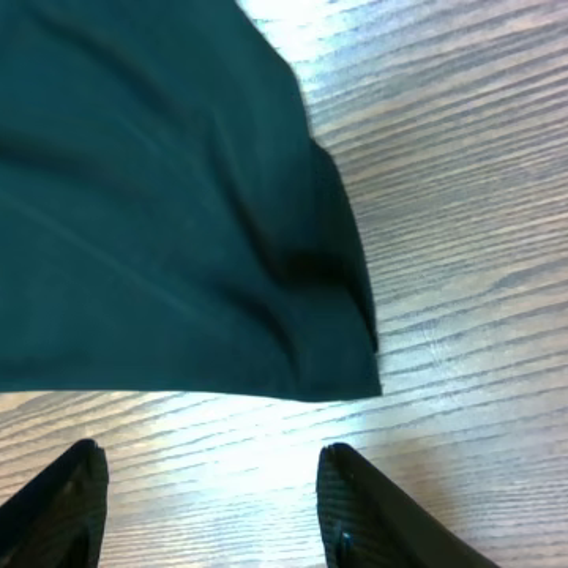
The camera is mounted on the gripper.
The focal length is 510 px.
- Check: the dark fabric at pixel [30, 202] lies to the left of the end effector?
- Yes.
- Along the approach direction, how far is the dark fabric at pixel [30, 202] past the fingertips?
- 16.0 centimeters.
